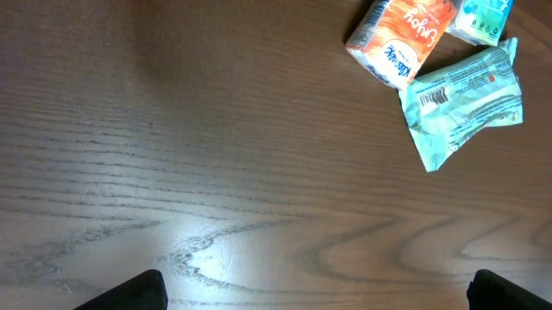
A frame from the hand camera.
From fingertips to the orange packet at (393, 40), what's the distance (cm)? It's 18.6 centimeters.
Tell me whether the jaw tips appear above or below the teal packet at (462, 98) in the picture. In the picture, the jaw tips are below the teal packet at (462, 98).
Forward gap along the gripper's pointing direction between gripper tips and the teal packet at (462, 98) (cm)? 19.2 centimeters more.
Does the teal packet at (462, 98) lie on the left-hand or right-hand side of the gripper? Right.
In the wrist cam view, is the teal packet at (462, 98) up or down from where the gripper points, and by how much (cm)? Nudge it 1.5 centimeters up.
